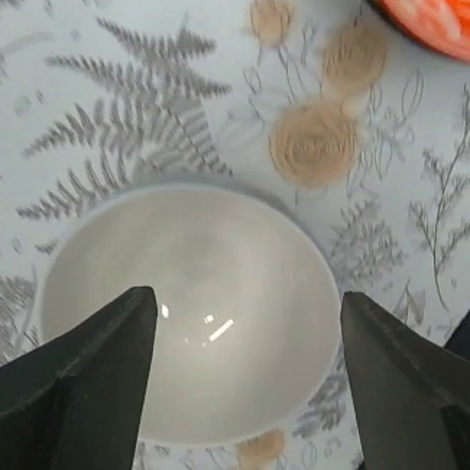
From where the picture was taken, the white bowl seen at <245, 288> is about 11.2 inches away.
The TCP must translate sideways to align with the white bowl seen at <245, 288>, by 0.1 inches left.
